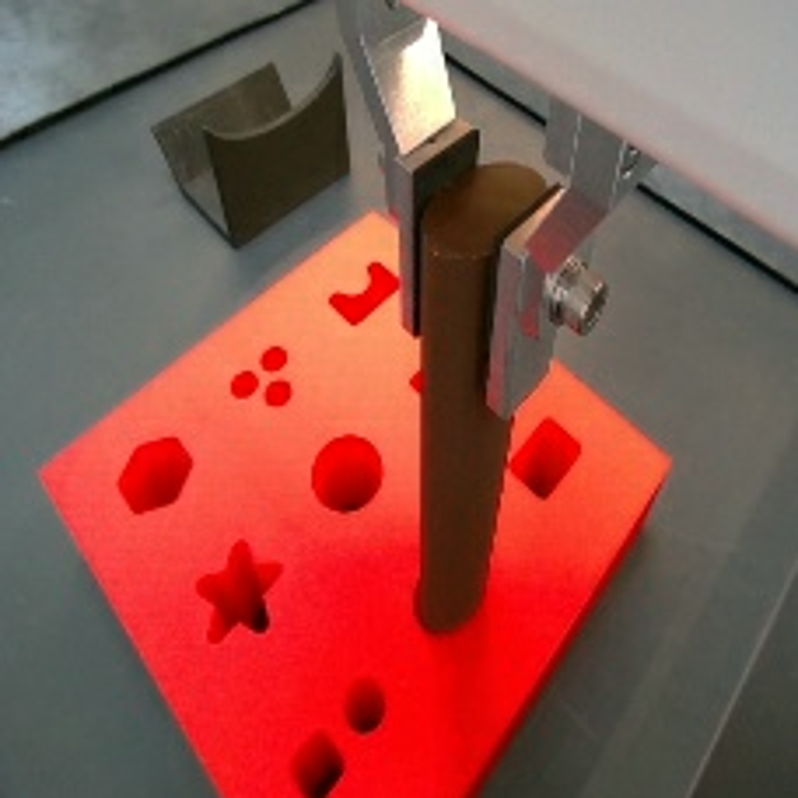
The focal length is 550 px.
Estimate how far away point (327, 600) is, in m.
0.241
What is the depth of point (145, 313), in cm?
38.9
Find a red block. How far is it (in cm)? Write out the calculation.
Position in the image: (264, 561)
Endpoints: (208, 341), (514, 728)
Span in pixels = sqrt((514 - 208)^2 + (728 - 341)^2) = 493 px
Physical span ≈ 22.3 cm
Distance from the camera = focal length * physical span / span in pixels = 550 * 22.3 / 493 = 24.9 cm
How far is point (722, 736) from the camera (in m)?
0.265
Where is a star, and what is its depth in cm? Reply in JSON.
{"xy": [239, 593], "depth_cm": 26.0}
